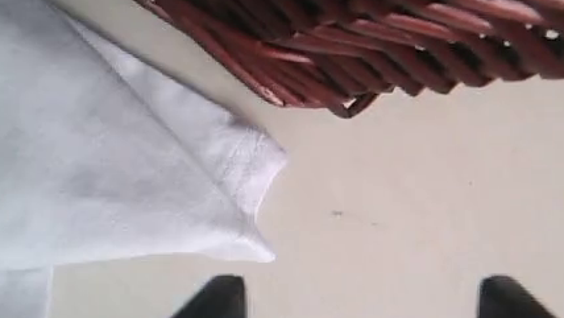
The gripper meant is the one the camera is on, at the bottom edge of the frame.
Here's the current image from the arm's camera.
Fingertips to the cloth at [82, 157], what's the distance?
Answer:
5.5 inches
